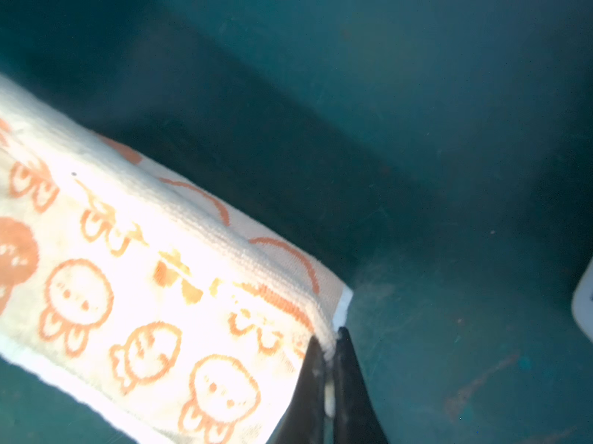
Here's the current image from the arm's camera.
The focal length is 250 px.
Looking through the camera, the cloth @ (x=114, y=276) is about 159 millimetres away.
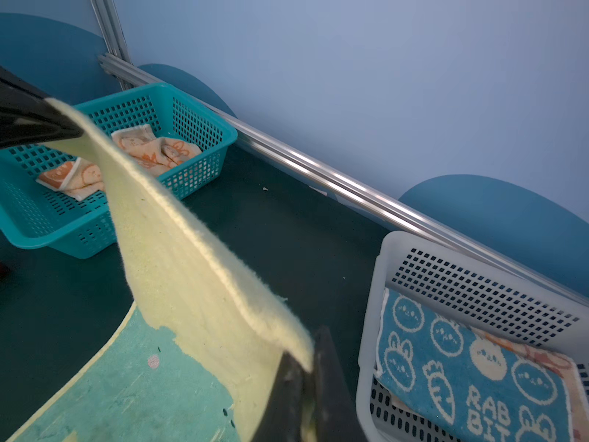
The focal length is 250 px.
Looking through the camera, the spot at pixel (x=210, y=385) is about 333 millimetres away.
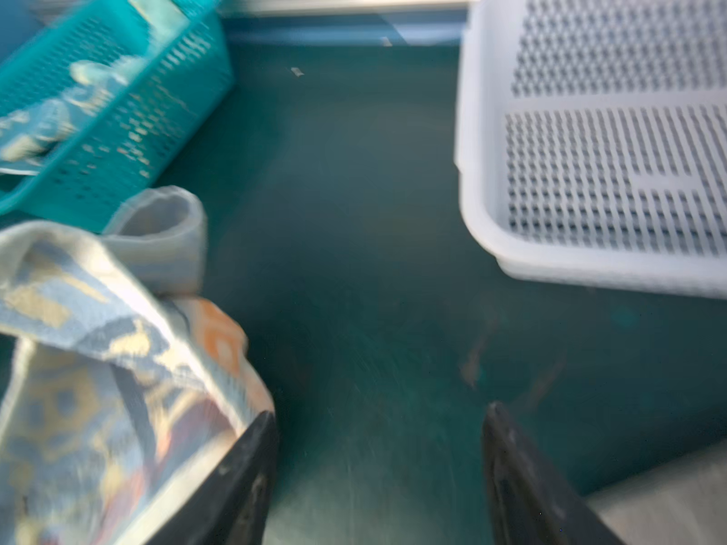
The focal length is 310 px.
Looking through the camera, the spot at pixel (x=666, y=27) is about 248 millimetres away.
